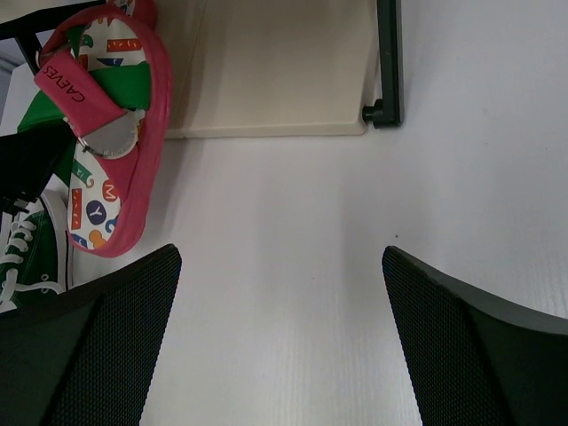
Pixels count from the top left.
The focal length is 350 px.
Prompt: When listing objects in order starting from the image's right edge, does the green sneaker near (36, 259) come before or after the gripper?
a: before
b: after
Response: b

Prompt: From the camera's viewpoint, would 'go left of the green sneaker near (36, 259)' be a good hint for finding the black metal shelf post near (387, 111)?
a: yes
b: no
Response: b

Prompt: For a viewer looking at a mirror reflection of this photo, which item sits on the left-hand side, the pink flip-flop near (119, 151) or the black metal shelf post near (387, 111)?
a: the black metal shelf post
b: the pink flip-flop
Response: a

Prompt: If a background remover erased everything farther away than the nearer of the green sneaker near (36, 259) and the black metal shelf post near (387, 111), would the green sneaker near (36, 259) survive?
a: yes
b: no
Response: b

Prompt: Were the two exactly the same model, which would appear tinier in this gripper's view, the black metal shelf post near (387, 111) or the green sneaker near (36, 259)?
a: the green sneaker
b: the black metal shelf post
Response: a

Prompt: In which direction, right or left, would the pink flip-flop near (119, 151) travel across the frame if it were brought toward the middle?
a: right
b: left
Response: a

